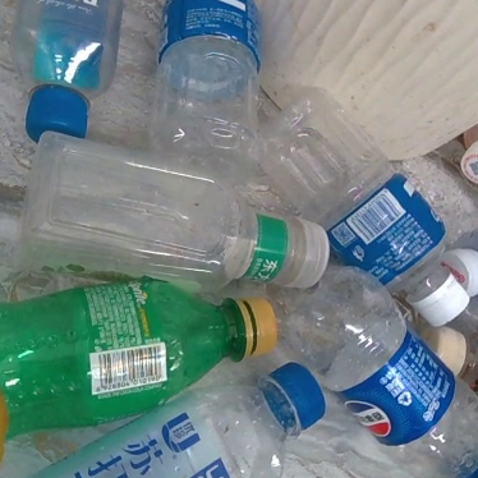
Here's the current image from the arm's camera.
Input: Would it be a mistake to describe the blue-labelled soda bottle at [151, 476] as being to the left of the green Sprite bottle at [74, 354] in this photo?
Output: Yes
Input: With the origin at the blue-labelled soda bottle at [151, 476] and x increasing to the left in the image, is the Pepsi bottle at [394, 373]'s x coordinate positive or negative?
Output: Negative
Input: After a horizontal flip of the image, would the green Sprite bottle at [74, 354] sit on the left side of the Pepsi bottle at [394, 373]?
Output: No
